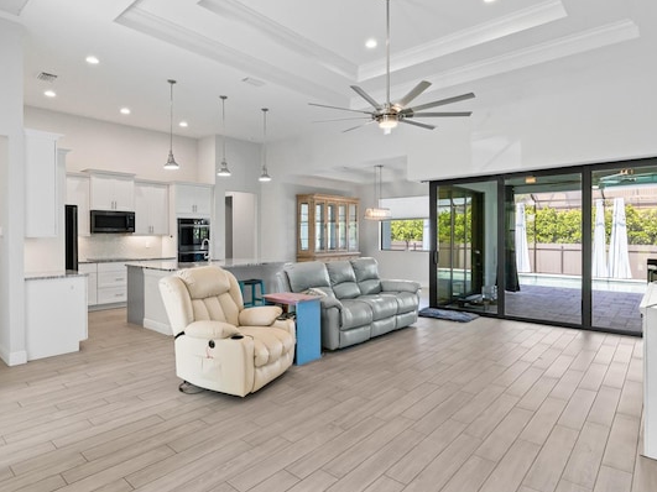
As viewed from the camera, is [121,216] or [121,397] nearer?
[121,397]

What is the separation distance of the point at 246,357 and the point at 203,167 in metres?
6.36

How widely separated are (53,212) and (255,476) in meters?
3.63

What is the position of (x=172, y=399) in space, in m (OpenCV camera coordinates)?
(-1.25, 1.24, 3.19)

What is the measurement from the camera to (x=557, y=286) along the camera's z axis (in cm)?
600

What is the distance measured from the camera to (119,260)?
7151 mm

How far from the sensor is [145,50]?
4370 mm

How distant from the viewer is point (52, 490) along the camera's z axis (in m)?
2.04

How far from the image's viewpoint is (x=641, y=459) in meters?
2.46

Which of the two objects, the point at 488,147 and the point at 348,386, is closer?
the point at 348,386

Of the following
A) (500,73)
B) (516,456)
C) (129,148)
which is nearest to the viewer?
(516,456)

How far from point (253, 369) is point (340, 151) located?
5.49m

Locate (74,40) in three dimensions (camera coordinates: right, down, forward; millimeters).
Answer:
(-2715, -2204, 4146)

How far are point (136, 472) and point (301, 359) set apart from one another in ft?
6.69

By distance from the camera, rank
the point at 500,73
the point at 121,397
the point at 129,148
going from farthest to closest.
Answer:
1. the point at 129,148
2. the point at 500,73
3. the point at 121,397

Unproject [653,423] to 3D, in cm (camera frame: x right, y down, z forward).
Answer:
(193, 105, 247)

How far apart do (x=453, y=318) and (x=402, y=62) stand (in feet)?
12.4

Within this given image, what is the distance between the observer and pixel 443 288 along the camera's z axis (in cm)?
715

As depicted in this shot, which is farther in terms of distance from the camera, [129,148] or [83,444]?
[129,148]

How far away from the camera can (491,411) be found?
3083 millimetres

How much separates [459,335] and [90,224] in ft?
20.2

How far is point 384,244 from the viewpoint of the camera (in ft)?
35.9

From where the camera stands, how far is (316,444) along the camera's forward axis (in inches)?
100
